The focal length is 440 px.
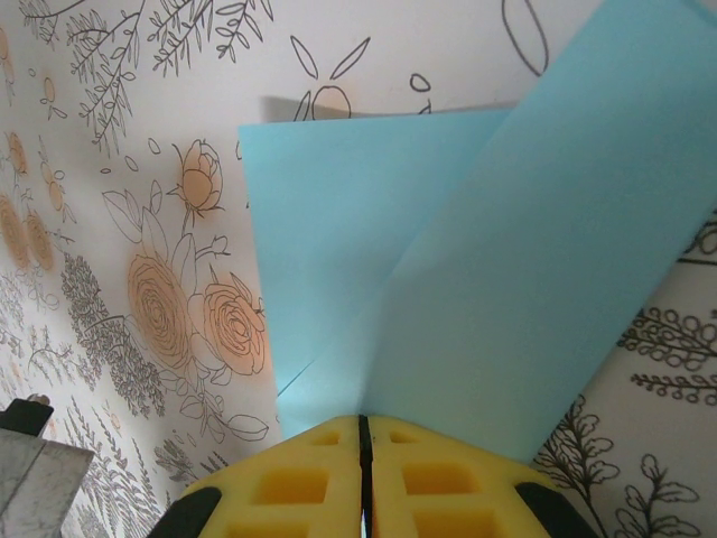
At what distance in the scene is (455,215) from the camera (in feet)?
0.223

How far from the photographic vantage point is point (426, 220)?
2.84 inches

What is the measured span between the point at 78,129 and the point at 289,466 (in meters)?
0.137

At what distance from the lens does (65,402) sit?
9.73 inches

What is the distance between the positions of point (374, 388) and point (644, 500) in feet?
0.155

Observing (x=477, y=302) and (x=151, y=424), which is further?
(x=151, y=424)

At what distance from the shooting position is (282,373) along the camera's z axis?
108 millimetres

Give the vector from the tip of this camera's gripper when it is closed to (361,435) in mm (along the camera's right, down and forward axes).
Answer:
(-1, -5, -14)

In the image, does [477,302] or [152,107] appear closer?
[477,302]

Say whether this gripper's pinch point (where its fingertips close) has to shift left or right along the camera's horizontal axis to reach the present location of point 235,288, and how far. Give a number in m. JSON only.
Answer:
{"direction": "left", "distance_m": 0.033}

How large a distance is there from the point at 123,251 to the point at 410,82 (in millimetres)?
121

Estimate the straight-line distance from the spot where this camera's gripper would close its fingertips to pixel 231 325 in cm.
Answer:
4.8

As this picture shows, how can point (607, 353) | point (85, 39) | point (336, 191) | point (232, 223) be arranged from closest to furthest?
point (607, 353), point (336, 191), point (232, 223), point (85, 39)

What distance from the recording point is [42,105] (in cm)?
16.0

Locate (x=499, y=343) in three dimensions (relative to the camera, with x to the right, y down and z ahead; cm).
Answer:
(2.2, 1.2, 6.9)

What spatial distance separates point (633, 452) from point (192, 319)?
113mm

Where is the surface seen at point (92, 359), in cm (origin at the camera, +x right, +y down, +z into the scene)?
(-12.3, 4.1, 19.8)

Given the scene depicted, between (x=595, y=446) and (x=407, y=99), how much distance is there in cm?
6.0

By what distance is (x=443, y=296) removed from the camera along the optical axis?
7.3 cm

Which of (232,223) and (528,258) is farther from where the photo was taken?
(232,223)

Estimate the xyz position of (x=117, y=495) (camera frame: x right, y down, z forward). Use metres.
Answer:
(-0.130, 0.120, 0.229)

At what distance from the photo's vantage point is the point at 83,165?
0.151 m

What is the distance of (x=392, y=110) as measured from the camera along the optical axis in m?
0.071

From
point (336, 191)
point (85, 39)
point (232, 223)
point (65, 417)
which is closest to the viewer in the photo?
point (336, 191)

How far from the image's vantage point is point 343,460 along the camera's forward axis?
0.231 ft

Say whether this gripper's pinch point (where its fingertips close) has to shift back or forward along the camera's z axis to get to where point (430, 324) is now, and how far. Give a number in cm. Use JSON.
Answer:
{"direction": "back", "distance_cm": 1.7}

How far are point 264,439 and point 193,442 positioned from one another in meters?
0.045
